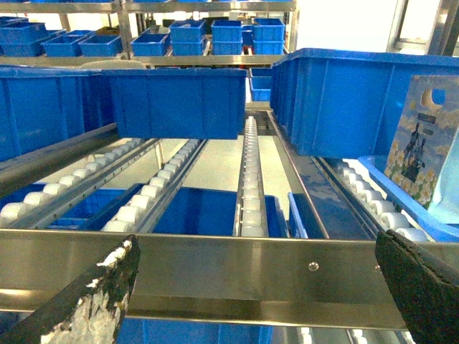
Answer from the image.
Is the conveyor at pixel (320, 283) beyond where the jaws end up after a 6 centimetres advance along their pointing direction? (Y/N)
Y
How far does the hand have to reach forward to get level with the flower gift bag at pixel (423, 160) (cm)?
22.2 centimetres
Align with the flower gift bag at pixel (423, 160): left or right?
right
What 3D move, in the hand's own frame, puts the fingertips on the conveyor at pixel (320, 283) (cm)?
right: 6.5 centimetres, then down: 14.0 centimetres, then forward: 9.9 centimetres
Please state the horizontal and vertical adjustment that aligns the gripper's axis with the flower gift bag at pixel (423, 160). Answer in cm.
right: 20.6 centimetres, then down: 8.1 centimetres
